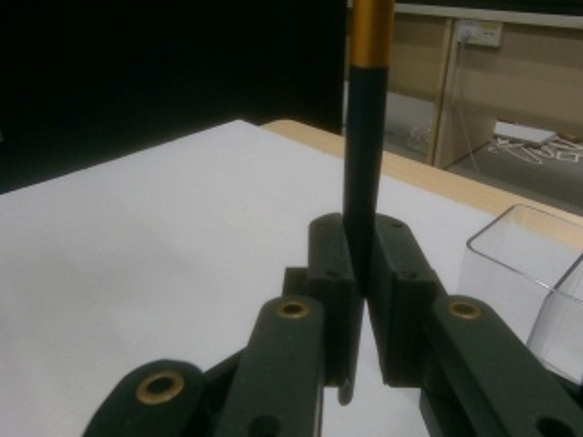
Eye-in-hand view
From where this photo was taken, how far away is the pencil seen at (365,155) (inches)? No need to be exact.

Around 3 inches.

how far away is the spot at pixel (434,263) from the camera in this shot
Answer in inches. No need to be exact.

I'd say 13 inches.

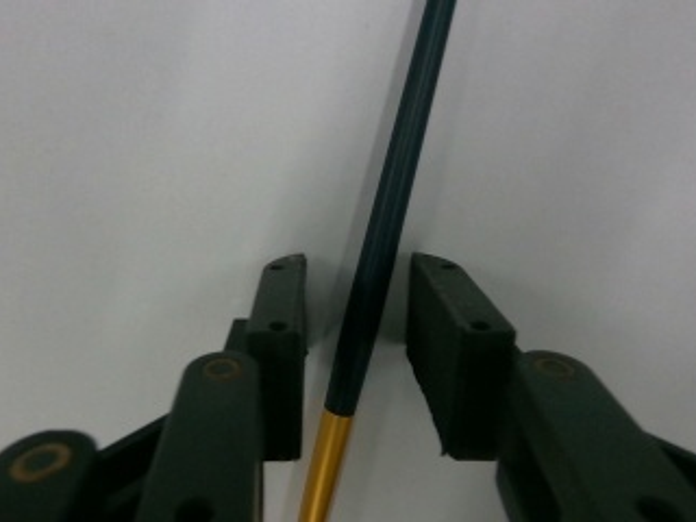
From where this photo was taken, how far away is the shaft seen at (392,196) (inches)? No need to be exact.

Around 4 inches.

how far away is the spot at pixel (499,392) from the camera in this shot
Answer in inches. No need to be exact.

I'd say 3 inches.

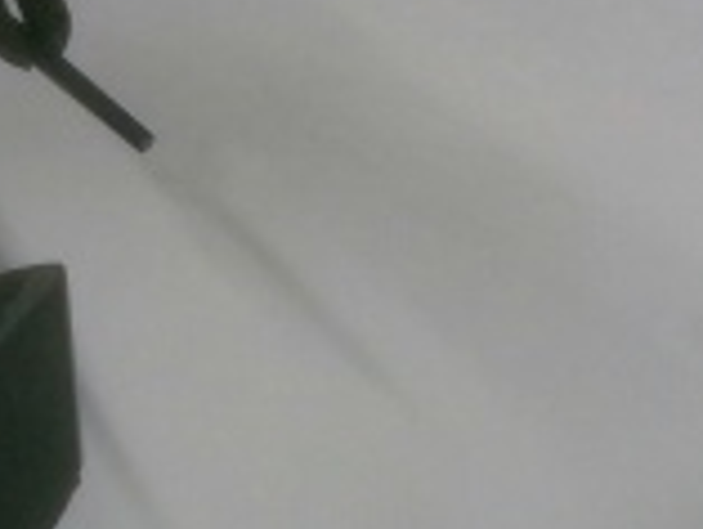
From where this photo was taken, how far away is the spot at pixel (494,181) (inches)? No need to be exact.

Around 14 inches.

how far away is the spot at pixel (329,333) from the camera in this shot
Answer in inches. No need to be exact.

I'd say 12 inches.

